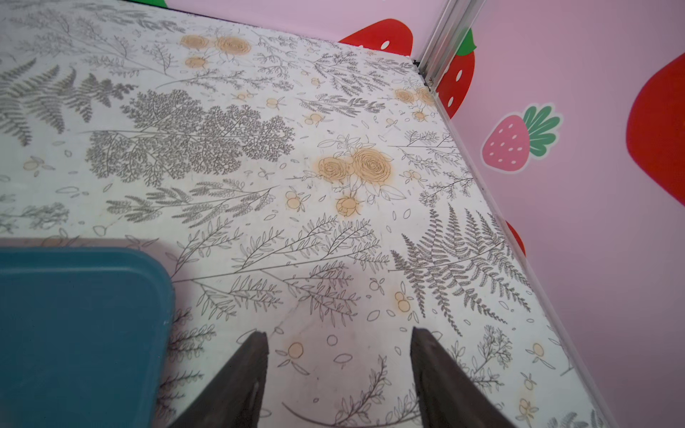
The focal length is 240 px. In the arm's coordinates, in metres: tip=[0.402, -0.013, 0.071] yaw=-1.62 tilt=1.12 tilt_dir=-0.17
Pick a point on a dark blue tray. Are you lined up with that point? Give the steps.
Dark blue tray: pixel (86, 302)
Going straight down, the gripper lands at: (316, 365)
Error right in the image ~ -0.125 m
Error up in the image ~ 0.023 m
Image right, in the arm's axes = (cos(yaw), sin(yaw)) = (cos(-1.62), sin(-1.62)) = (-0.049, -0.999)
Image up, in the arm's axes = (-sin(yaw), cos(yaw)) = (0.999, -0.049)
Move = error right * image right + error up * image up = -0.125 * (-0.049, -0.999) + 0.023 * (0.999, -0.049) = (0.029, 0.124) m
Target = tip + move = (0.402, -0.013) + (0.029, 0.124) = (0.431, 0.111) m
Distance to move = sqrt(0.029**2 + 0.124**2) = 0.127 m
Lined up (within 0.02 m)? 0.127 >= 0.02, so no
